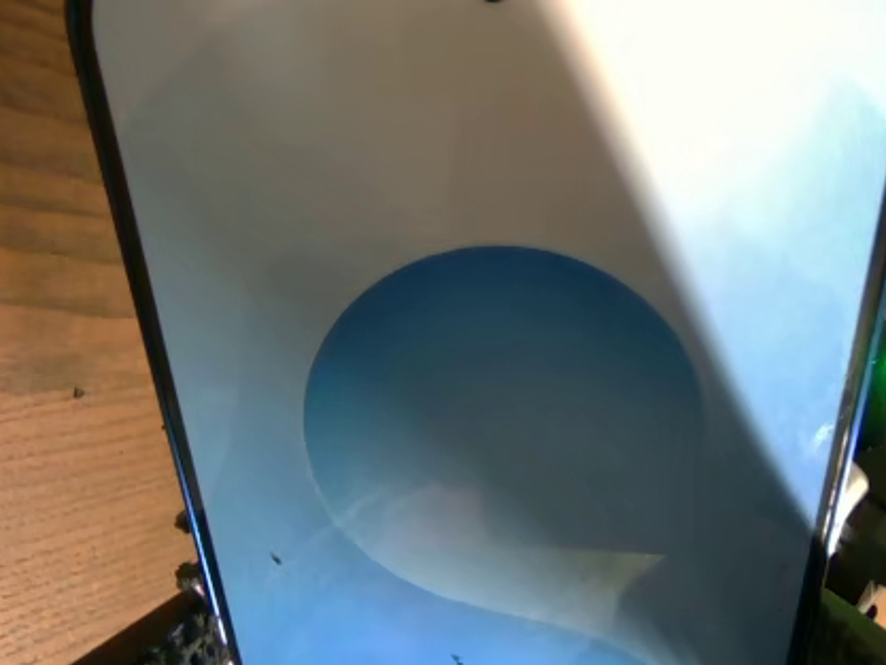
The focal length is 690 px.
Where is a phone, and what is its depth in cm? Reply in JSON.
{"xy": [506, 222], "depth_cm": 6.5}
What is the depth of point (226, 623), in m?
0.085
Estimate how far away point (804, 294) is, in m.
0.066
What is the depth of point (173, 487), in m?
0.224
